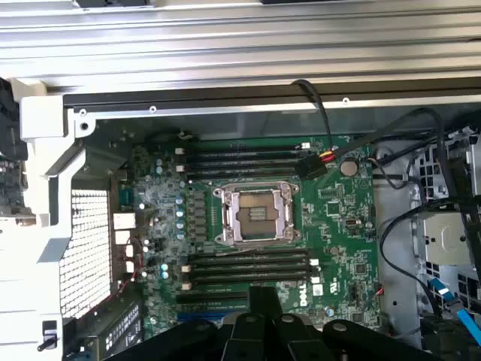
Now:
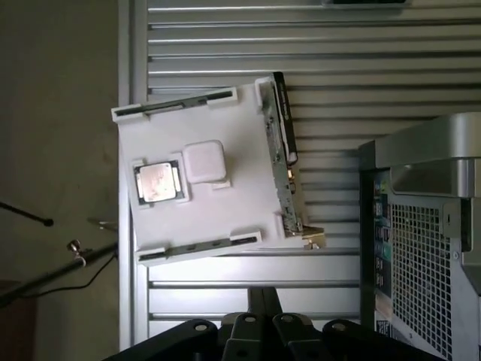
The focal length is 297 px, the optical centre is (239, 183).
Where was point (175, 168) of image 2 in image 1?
out of view
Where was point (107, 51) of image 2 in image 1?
hidden
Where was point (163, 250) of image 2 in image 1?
out of view
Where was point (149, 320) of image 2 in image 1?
out of view
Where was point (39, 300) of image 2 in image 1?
out of view
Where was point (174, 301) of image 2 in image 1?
out of view
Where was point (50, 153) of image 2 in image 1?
out of view
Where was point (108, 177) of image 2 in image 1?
hidden
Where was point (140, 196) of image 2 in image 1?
out of view
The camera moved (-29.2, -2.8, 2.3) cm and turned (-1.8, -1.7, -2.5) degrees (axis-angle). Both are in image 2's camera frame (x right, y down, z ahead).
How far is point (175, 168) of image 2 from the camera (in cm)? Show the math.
Match in image 1: out of view, so can't triangulate
Depth by eye ≈ 34.5 cm
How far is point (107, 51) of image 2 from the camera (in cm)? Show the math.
Match in image 1: hidden, so can't triangulate
Depth by eye ≈ 124.5 cm
